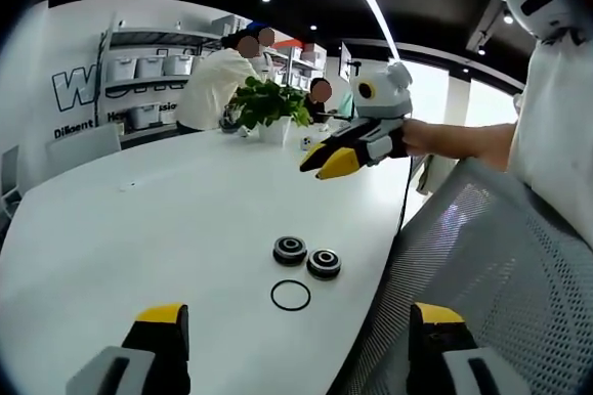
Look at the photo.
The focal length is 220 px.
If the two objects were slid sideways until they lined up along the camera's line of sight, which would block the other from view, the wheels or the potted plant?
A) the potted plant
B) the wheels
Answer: B)
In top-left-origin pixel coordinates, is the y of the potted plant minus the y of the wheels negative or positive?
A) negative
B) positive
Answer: A)
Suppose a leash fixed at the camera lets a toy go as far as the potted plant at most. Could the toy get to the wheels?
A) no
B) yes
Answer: B)
